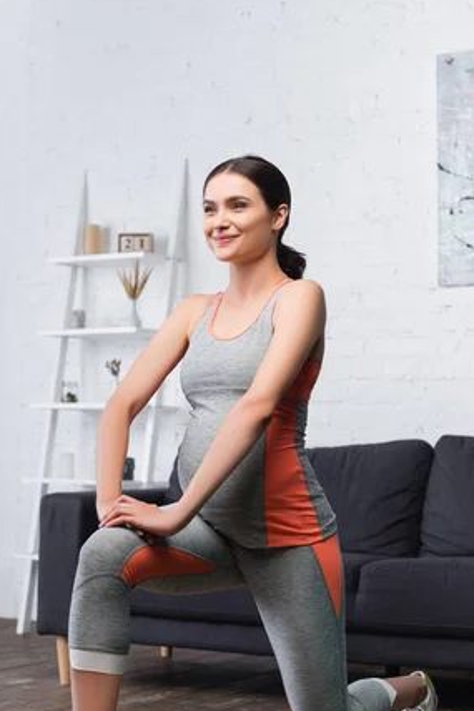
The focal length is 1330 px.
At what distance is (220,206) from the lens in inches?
104

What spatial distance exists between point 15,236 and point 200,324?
3419 mm

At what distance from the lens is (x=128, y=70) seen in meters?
5.72

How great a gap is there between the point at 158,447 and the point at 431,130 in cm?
172

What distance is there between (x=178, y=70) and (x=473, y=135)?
1.39 metres

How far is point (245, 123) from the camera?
538cm

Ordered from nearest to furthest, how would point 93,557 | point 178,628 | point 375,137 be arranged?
1. point 93,557
2. point 178,628
3. point 375,137

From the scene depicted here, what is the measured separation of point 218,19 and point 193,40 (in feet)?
0.47

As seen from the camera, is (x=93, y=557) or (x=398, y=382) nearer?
(x=93, y=557)

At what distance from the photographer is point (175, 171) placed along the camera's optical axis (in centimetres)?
555

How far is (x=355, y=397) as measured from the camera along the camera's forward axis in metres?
5.04

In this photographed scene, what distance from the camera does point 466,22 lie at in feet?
16.0

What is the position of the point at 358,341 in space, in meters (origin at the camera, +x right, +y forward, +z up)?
(0.46, 5.05, 0.05)

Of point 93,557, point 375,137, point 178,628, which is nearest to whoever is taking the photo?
point 93,557

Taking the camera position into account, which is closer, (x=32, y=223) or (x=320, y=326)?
(x=320, y=326)

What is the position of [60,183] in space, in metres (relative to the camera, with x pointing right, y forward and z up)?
(-0.77, 5.87, 0.75)

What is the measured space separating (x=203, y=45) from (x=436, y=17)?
1045mm

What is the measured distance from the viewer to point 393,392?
496 centimetres

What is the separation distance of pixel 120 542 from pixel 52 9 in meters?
4.01

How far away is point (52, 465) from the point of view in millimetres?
5834

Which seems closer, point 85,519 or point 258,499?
point 258,499

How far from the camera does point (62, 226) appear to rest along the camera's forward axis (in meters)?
5.85

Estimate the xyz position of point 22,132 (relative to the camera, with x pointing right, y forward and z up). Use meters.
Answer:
(-0.96, 5.99, 1.00)
